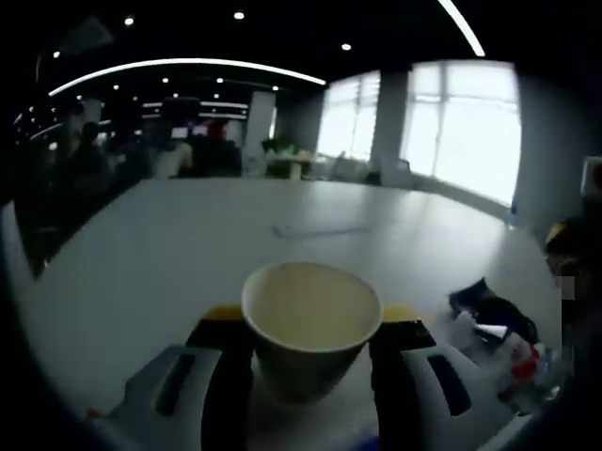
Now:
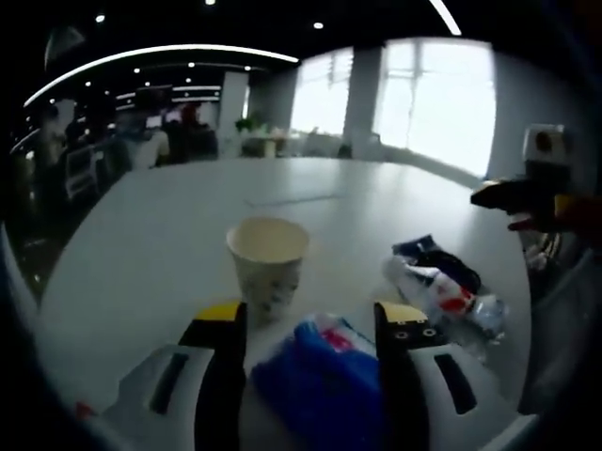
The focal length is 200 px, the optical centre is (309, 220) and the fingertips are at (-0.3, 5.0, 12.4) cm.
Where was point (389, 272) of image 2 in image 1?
[454, 331]
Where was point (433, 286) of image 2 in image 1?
[504, 348]
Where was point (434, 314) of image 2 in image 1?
[502, 380]
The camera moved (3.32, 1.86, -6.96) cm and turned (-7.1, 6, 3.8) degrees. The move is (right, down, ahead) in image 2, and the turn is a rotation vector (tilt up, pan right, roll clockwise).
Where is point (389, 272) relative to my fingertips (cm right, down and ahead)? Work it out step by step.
Match in image 1: (454, 331)
Lens distortion: too large to triangulate
Depth ~ 22.9 cm
Right of the camera ~ 10.1 cm
Down from the camera ~ 6.5 cm
From the fingertips = (right, down, depth) - fingertips = (10.1, 6.5, 22.9) - (-0.3, 5.0, 12.4) = (10.4, 1.5, 10.5) cm
Would the fingertips close on that exact spot? no
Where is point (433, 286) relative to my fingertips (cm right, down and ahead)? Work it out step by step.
Match in image 1: (504, 348)
Lens distortion: too large to triangulate
Depth ~ 17.0 cm
Right of the camera ~ 12.9 cm
Down from the camera ~ 6.8 cm
From the fingertips = (right, down, depth) - fingertips = (12.9, 6.8, 17.0) - (-0.3, 5.0, 12.4) = (13.2, 1.8, 4.6) cm
Would the fingertips close on that exact spot? no
